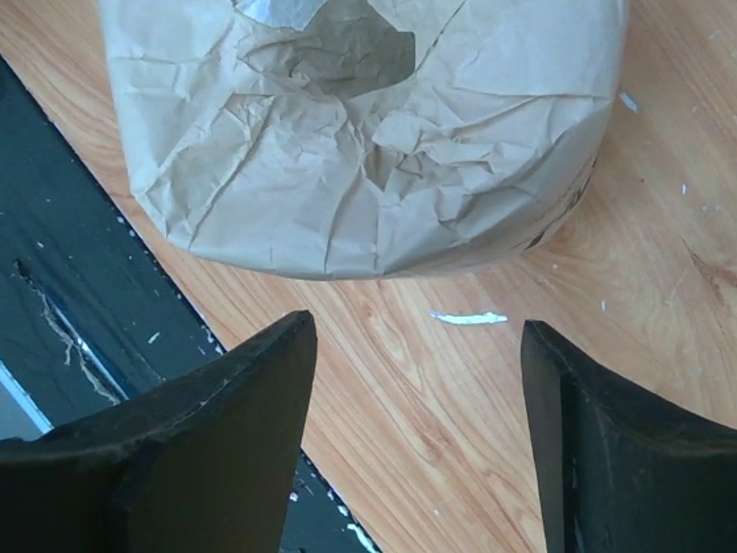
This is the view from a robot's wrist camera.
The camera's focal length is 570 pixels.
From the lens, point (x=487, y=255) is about 10.4 centimetres away.
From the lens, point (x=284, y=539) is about 30.7 centimetres away.
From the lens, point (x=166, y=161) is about 11.8 centimetres away.
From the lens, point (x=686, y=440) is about 6.4 centimetres away.
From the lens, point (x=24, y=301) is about 31.4 centimetres away.
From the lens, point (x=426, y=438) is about 26.2 centimetres away.
